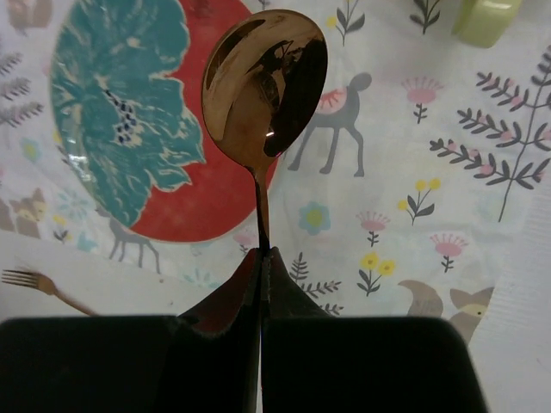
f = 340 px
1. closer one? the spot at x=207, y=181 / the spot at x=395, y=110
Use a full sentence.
Comparing how far the spot at x=207, y=181 and the spot at x=395, y=110 are from the camera, the nearer is the spot at x=395, y=110.
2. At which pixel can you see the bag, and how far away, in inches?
I can't spot any bag.
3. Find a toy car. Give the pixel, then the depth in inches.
No toy car in view, so I can't say.
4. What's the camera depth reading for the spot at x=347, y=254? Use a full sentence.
From the viewpoint of this photo, the spot at x=347, y=254 is 10.9 inches away.
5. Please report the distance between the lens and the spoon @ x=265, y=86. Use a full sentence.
The camera is separated from the spoon @ x=265, y=86 by 5.4 inches.
